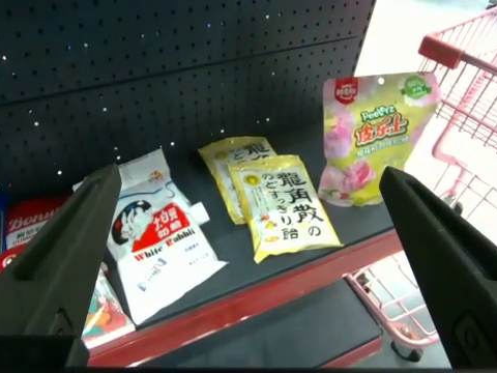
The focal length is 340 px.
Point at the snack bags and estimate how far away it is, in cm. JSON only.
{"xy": [280, 202], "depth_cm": 52.2}
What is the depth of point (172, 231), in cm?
46.5
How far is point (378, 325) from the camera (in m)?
0.827
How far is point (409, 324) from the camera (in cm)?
86.1
